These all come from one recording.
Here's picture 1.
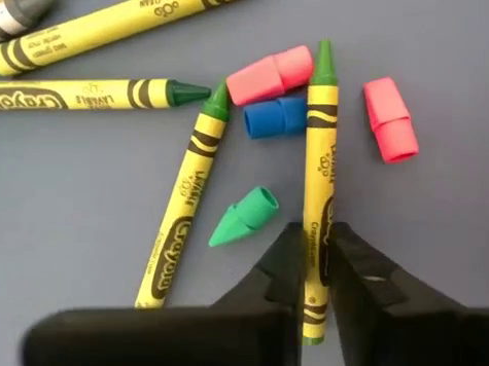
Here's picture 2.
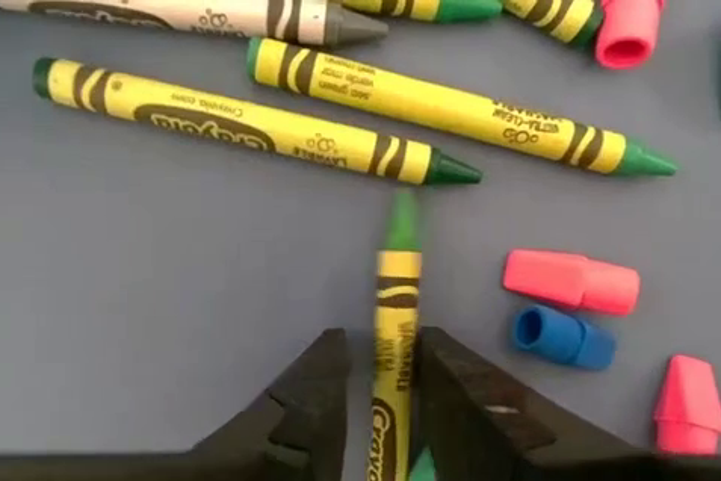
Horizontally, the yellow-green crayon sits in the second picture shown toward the left.
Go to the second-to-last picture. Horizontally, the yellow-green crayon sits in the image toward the right.
